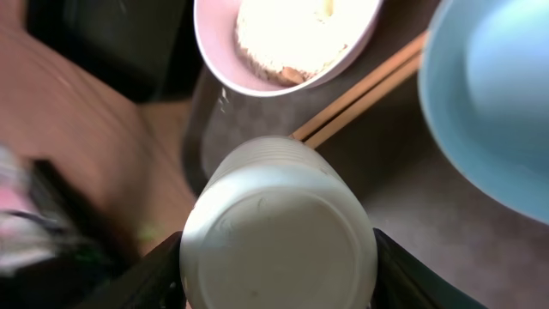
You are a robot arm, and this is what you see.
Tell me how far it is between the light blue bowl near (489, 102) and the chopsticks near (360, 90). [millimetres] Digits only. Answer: 67
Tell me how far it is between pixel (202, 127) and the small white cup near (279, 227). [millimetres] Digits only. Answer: 179
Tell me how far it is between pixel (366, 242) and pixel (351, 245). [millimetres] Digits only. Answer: 5
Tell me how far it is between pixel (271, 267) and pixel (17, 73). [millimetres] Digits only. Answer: 568
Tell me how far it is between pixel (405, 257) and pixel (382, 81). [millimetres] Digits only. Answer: 125
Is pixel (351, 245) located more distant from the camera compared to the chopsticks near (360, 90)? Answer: No.
